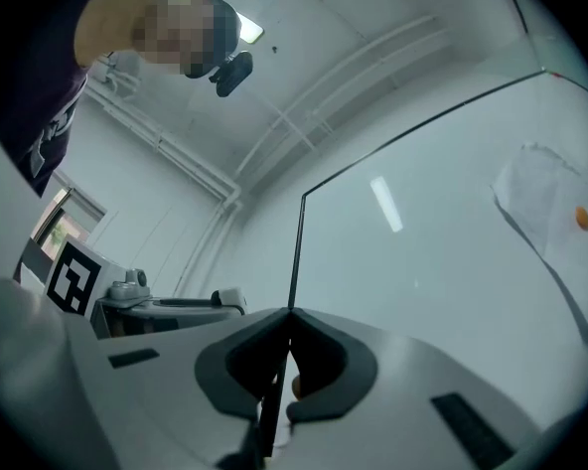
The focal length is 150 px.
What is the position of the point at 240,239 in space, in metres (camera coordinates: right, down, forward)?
(-0.764, 0.072, 2.082)

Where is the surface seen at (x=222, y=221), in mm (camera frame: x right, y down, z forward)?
(-1038, -204, 2059)

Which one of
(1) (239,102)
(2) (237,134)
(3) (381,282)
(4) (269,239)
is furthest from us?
(2) (237,134)

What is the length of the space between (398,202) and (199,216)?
2148 millimetres

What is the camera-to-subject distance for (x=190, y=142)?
80.87 inches

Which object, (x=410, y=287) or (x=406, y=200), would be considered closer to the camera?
(x=410, y=287)

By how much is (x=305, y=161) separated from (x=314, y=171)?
52.3 cm

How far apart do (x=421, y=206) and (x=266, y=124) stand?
2368 millimetres

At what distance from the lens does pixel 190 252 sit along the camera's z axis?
1550 mm

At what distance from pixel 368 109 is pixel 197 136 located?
8.585 feet

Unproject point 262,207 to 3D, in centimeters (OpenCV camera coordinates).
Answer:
(-45.5, -40.7, 213.7)

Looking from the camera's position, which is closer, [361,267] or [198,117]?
[361,267]

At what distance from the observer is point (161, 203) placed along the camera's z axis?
1491 mm

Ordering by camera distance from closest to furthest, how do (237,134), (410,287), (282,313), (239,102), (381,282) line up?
(282,313) → (410,287) → (381,282) → (239,102) → (237,134)

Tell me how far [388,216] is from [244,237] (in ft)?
6.29

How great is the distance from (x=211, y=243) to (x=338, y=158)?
179.1cm

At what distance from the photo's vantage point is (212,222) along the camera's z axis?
1.88 meters

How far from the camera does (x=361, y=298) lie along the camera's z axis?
0.746ft

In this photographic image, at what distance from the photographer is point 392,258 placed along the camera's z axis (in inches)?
8.78

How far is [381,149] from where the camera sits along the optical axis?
0.38 m

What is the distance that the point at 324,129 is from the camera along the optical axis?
1.53 meters

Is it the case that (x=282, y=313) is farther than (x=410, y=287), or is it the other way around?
(x=410, y=287)

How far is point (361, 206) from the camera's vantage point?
0.33m
